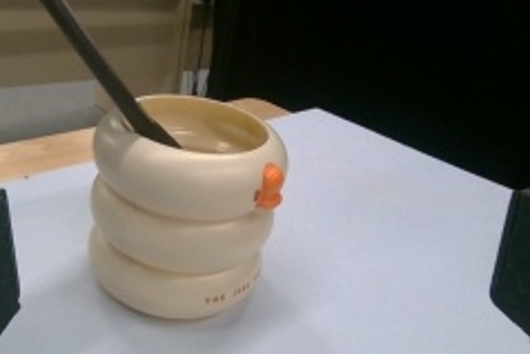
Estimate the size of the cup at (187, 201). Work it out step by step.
True size ≈ 12.8 cm
Edges: (183, 318), (192, 97)
Apparent size = √((192 - 183)² + (318 - 97)²) = 221 px
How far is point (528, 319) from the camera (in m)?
0.085
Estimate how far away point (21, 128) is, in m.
1.990
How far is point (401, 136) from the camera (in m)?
1.266
